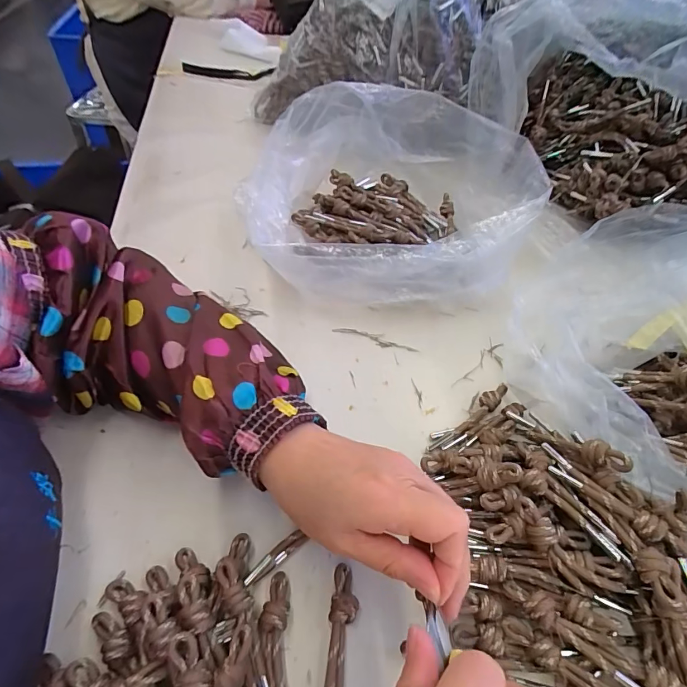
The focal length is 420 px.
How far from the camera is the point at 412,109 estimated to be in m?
0.458

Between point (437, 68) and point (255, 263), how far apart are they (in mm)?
376

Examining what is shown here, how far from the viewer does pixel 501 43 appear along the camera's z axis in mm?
451

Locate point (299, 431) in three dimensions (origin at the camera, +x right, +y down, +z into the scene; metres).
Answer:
(-0.025, 0.052, 0.244)

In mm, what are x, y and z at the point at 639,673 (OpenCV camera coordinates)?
(159, 177, 205)

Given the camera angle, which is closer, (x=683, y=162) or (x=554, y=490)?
(x=554, y=490)

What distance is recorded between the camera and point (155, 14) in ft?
4.259

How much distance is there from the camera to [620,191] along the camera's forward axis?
0.491m

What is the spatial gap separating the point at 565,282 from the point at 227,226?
0.372 meters

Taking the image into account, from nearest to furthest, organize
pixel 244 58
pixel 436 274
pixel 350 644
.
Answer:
pixel 350 644 → pixel 436 274 → pixel 244 58

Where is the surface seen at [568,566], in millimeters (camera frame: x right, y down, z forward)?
(132, 131, 231)

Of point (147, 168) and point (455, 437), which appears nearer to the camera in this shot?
point (455, 437)

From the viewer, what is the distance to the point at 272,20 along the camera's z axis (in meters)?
1.224

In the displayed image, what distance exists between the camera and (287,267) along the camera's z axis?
1.330ft

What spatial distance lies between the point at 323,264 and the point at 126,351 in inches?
6.95

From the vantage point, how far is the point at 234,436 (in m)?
0.245

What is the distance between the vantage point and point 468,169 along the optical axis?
0.500 meters

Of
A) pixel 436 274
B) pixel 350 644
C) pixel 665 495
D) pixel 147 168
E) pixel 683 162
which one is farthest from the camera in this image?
pixel 147 168

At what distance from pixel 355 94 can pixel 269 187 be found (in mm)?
123

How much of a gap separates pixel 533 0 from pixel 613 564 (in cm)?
47.1

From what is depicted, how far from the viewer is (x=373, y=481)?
0.658 ft

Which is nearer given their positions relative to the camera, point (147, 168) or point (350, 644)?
point (350, 644)

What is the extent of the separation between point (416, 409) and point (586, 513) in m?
0.141
